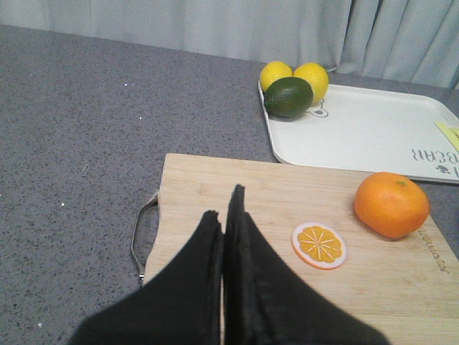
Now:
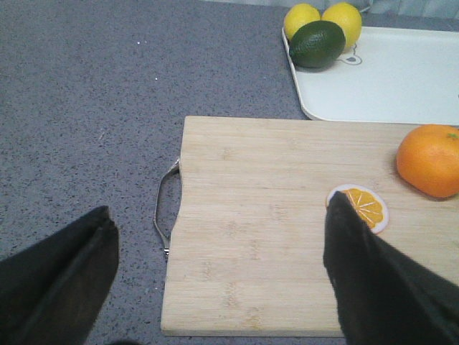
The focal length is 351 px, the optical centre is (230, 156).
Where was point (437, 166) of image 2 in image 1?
[388, 208]
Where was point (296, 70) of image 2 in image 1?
[269, 118]
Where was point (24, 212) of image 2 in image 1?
[5, 234]
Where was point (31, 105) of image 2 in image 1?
[19, 135]
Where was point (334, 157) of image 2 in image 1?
[300, 197]
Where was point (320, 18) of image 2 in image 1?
[292, 74]
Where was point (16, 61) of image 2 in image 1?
[7, 93]
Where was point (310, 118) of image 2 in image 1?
[280, 162]
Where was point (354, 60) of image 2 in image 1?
[321, 112]
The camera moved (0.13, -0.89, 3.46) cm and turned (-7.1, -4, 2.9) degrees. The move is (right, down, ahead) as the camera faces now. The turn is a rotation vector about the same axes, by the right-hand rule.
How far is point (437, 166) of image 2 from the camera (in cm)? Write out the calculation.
Same point in image 1: (388, 208)
Lens distortion: small
With the camera's turn undone = (388, 208) rotated by (7.1, 4, -2.9) degrees = (418, 156)
Parallax in x = 418 − 437 = -19 px
Pixels from centre = 418 − 230 = 188 px
Depth = (focal length × move right − pixels from centre × move ahead) ÷ parallax = (351 × 0.13 − 188 × 3.46) ÷ (-19) = (45.63 − 650.48) ÷ (-19) = -604.85 ÷ (-19) = 31.8 cm
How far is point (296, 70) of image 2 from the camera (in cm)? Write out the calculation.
Same point in image 1: (269, 118)
Lens distortion: small
With the camera's turn undone = (269, 118) rotated by (7.1, 4, -2.9) degrees = (292, 70)
Parallax in x = 292 − 296 = -4 px, too small to triangulate
Depth ≈ 52.4 cm
